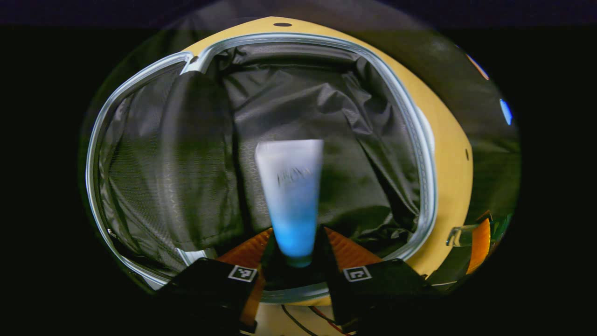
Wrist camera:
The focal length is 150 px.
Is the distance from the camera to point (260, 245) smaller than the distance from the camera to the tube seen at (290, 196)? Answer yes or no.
no
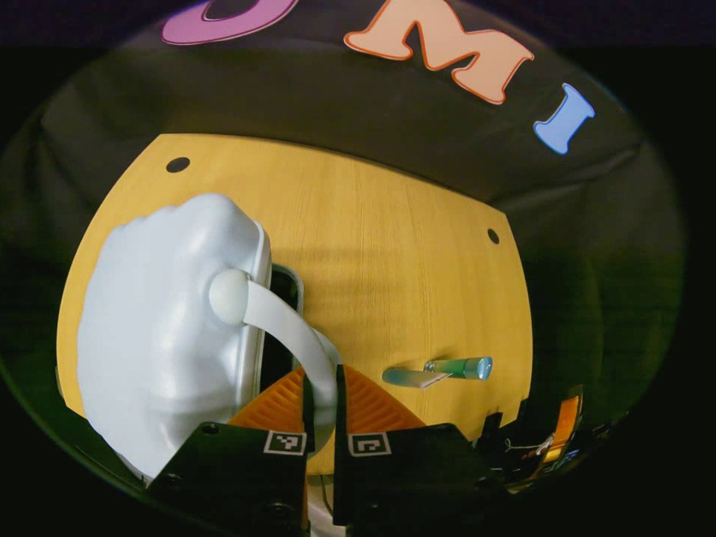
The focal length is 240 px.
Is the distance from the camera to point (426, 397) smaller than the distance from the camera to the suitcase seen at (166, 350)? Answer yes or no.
no
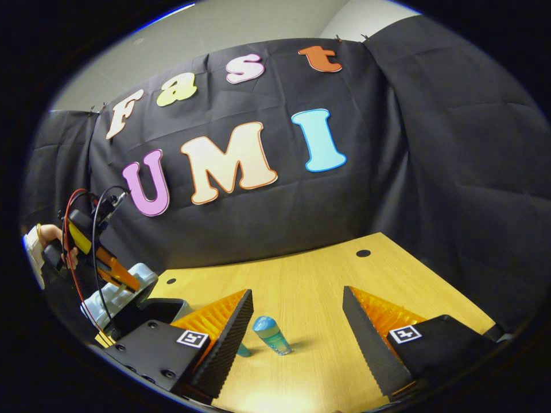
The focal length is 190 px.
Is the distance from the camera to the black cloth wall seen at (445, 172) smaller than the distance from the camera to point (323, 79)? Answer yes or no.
yes
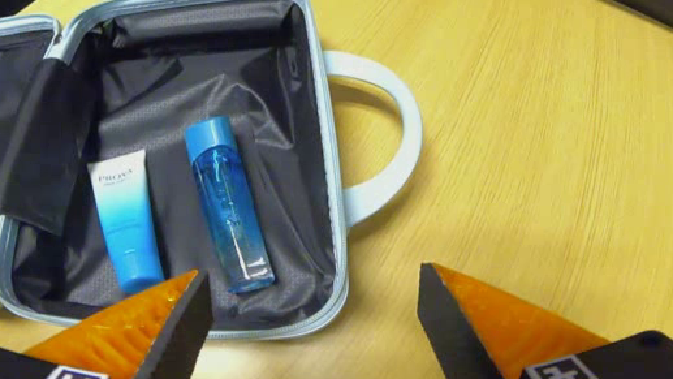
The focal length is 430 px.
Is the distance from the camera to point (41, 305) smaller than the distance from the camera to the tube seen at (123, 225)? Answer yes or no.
yes
